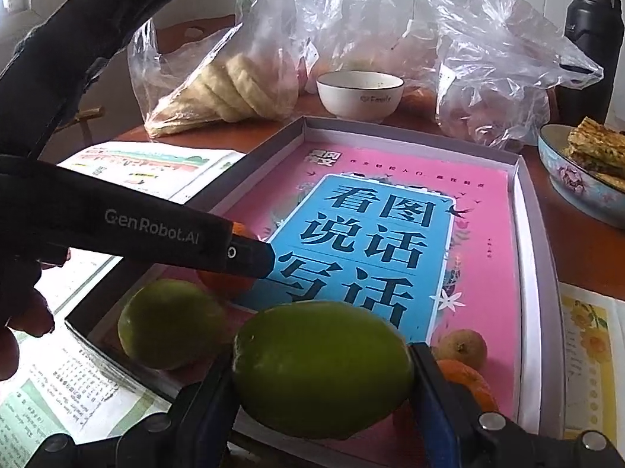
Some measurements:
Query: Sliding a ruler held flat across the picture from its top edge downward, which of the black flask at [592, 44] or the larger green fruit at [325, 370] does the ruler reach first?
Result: the black flask
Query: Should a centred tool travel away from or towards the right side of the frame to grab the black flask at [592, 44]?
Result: towards
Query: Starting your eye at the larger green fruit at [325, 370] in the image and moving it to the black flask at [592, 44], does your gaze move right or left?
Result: right
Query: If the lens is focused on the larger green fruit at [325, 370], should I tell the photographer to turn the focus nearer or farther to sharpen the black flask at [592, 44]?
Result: farther
